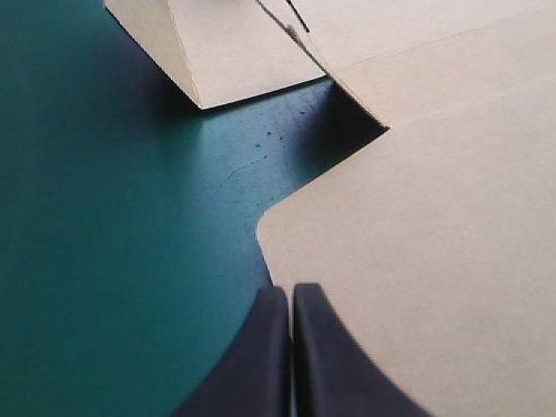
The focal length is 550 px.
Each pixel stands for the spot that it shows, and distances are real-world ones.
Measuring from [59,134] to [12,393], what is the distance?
0.633 feet

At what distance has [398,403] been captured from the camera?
75 mm

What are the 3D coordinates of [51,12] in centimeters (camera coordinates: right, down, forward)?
(-21.5, -18.6, 51.9)

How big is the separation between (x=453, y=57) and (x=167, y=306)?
27.4 cm

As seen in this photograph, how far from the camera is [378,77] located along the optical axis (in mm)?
401

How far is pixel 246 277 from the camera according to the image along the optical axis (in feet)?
0.999

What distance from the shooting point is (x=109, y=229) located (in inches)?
13.38

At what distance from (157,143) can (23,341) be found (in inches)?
6.00

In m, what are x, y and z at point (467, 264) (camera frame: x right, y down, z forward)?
(0.101, 0.030, 0.293)

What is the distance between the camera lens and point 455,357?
0.861 ft

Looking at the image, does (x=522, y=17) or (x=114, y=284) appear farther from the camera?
(x=522, y=17)

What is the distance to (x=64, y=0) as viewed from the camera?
1.747 ft

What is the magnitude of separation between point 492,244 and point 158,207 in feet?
0.648

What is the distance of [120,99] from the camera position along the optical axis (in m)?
0.422

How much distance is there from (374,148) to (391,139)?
0.014 metres

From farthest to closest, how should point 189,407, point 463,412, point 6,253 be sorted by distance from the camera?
point 6,253 → point 463,412 → point 189,407

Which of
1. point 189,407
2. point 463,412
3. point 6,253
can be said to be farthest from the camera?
point 6,253

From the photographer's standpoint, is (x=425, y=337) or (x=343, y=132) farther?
(x=343, y=132)

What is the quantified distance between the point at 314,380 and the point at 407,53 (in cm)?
37.6

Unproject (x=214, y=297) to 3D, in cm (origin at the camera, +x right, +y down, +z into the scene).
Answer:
(-3.4, 4.8, 29.9)

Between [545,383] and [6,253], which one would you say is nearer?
[545,383]

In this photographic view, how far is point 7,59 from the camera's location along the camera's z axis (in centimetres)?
47.6

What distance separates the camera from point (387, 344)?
0.888 ft
